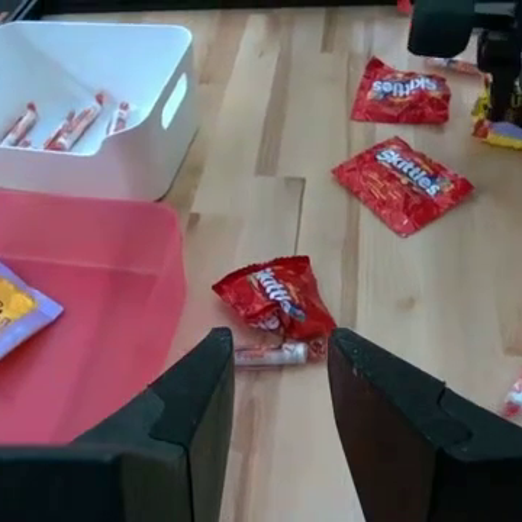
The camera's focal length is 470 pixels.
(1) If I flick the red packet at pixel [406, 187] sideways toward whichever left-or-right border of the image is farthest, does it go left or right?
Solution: left
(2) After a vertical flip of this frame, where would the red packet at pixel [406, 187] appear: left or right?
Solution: right
